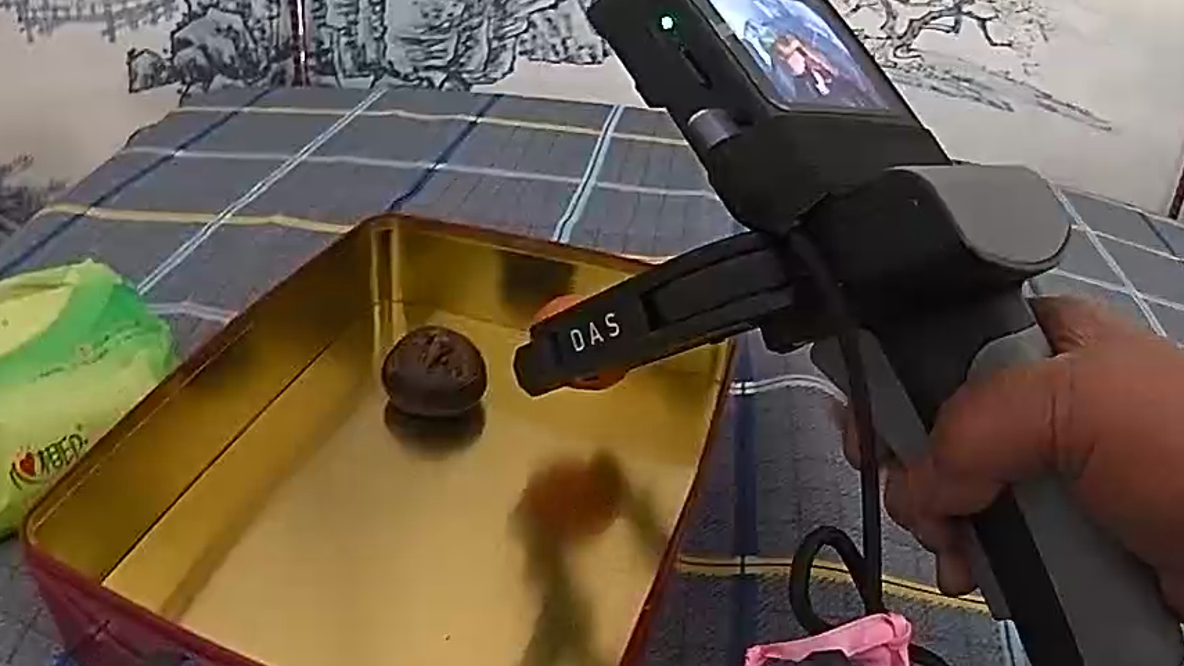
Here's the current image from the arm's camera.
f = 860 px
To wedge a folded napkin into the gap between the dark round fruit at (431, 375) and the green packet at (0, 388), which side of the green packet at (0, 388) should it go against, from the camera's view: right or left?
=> right
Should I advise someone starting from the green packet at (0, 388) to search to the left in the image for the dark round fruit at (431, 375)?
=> no
